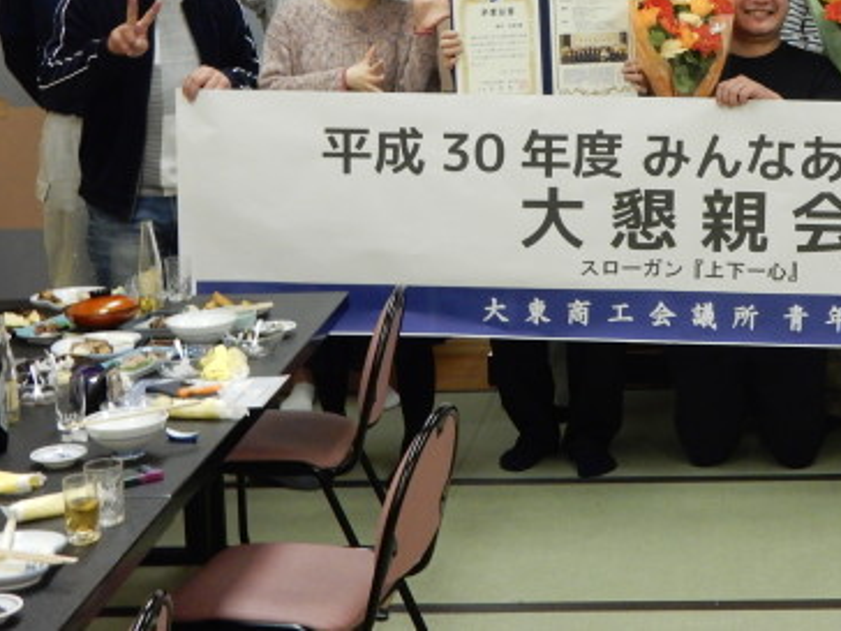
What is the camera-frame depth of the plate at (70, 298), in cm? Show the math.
Opposite edges: (29, 297), (100, 292)
True size parallel to the image plane ≈ 15.9 cm
Size in the image = √((100 − 29)² + (297 − 292)²) = 71 px
Focal length ≈ 2190 px
Distance from the camera = focal length × true size ÷ size in the image = 2190 × 15.9 ÷ 71 = 490.4 cm
